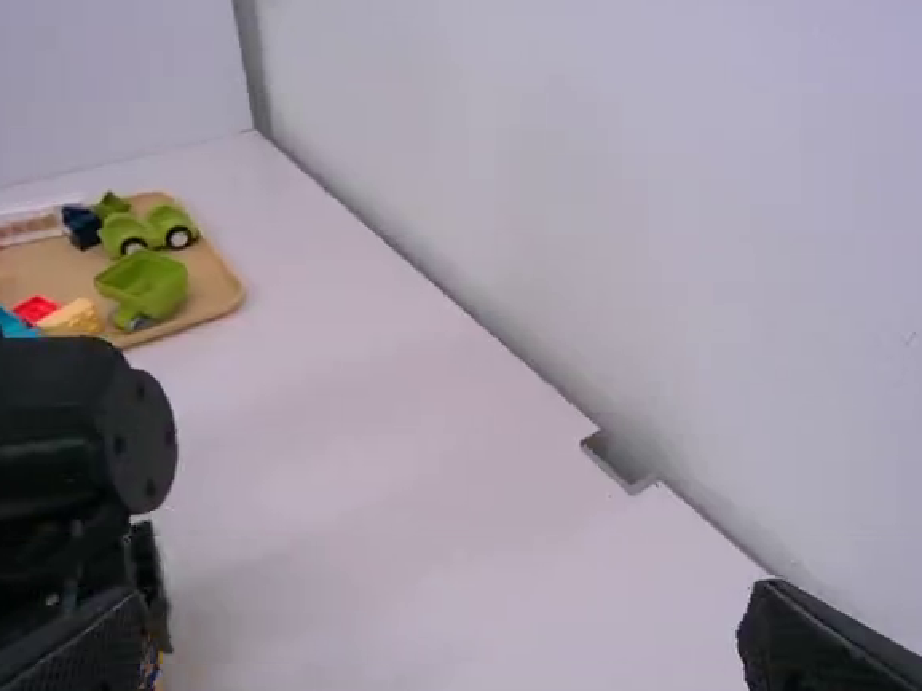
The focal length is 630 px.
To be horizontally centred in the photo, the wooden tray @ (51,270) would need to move right.
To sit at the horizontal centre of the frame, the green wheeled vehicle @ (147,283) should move right.
